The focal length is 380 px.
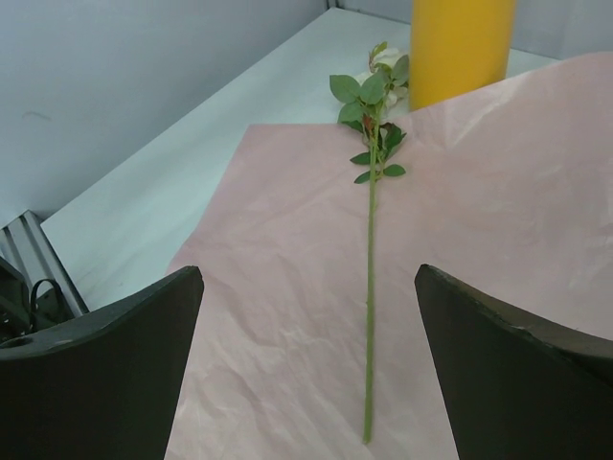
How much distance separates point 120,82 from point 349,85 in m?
0.39

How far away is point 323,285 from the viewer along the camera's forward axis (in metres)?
0.41

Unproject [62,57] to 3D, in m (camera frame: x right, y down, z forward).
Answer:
(-0.372, -0.253, 0.560)

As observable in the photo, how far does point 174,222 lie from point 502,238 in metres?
0.42

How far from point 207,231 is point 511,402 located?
46.5cm

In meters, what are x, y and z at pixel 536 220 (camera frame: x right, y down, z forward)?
(0.235, -0.006, 0.381)

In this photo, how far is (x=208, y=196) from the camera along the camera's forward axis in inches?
21.54

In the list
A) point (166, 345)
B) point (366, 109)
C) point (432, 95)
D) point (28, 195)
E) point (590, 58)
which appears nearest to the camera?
point (166, 345)

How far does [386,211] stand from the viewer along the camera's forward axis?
45.1 cm

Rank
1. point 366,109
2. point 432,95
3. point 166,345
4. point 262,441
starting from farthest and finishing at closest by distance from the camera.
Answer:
point 366,109 > point 432,95 > point 262,441 > point 166,345

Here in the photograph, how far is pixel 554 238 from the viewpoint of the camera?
0.37 metres

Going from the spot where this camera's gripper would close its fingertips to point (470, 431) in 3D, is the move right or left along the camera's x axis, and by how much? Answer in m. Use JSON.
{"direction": "right", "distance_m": 0.045}

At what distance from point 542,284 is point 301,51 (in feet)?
1.95

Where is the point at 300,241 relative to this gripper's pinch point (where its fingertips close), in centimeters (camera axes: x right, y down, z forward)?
(-1.0, 0.0, 30.9)

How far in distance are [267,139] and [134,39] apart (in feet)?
0.91

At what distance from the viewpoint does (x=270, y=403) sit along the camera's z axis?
35.2 centimetres

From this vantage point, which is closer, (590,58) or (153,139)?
(590,58)

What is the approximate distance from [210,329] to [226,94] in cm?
46.6

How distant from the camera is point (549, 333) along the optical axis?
0.258 feet

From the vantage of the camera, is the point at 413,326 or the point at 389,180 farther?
the point at 389,180

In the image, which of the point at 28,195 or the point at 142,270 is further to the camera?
the point at 28,195

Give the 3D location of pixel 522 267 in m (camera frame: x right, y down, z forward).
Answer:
(0.210, 0.041, 0.364)

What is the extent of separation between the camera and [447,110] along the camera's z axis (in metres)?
0.46

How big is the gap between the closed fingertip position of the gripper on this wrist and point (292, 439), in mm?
252

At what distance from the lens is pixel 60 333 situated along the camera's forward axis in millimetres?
82

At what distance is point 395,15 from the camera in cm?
71.7

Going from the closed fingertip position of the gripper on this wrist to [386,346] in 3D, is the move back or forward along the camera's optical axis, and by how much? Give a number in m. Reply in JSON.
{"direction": "forward", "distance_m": 0.210}
